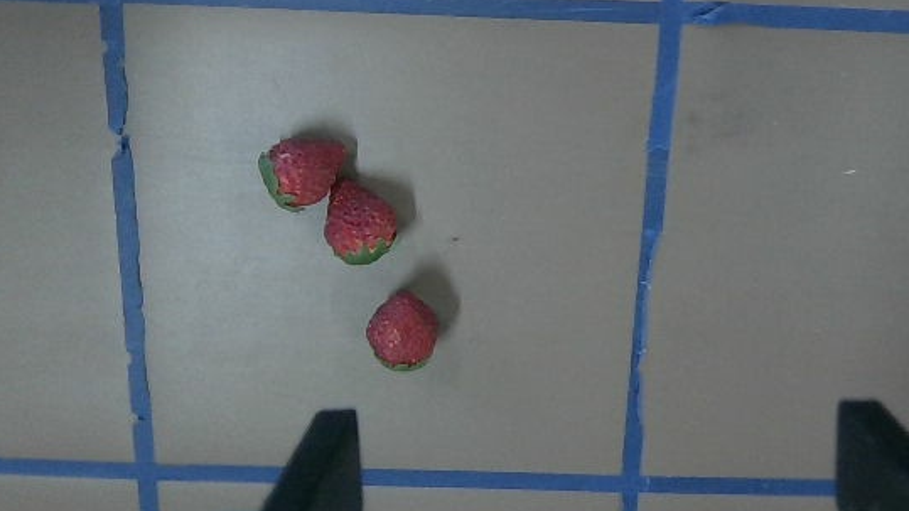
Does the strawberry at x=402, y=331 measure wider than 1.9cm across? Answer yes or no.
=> Yes
